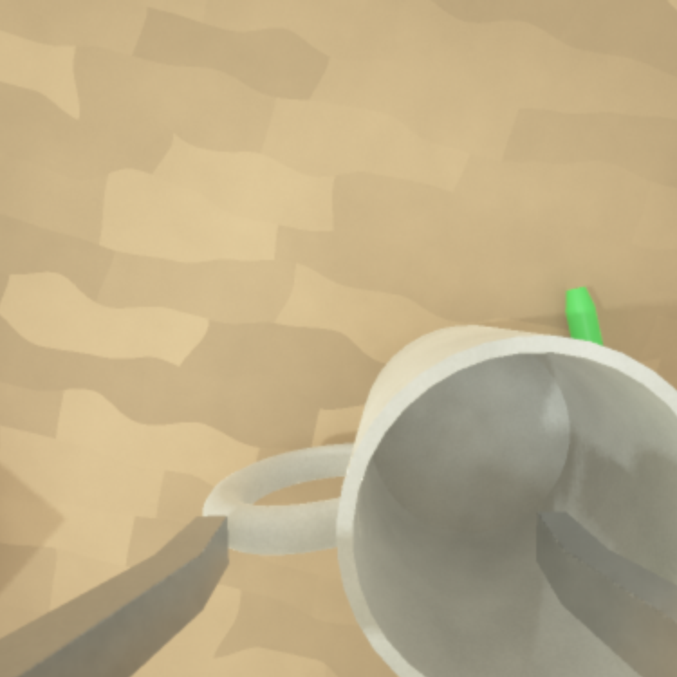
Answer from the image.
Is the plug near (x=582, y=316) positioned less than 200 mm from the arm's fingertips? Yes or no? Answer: yes
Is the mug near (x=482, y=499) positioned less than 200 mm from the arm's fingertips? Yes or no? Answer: yes
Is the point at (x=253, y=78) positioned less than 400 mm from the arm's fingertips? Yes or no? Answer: yes
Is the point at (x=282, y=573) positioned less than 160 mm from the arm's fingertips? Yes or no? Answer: yes
